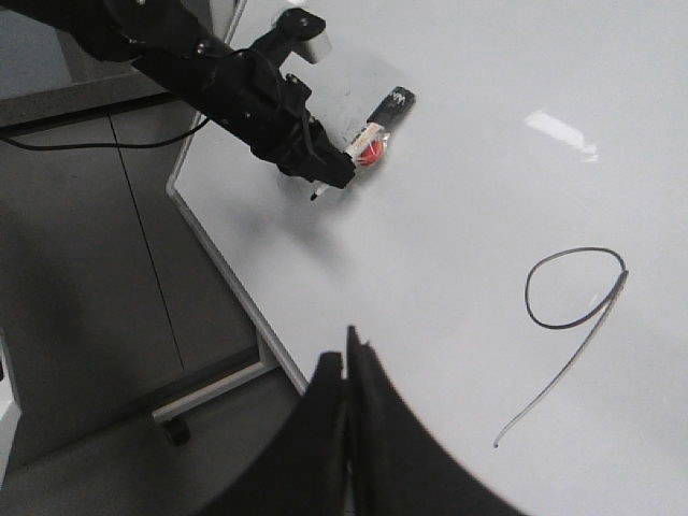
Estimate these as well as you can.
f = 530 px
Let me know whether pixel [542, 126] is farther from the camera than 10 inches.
yes

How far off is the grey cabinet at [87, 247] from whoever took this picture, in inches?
Roughly 36.7 inches from the viewpoint.

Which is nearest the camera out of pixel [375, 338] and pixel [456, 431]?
Pixel [456, 431], I think.

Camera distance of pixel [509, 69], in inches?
It's about 17.1 inches away.

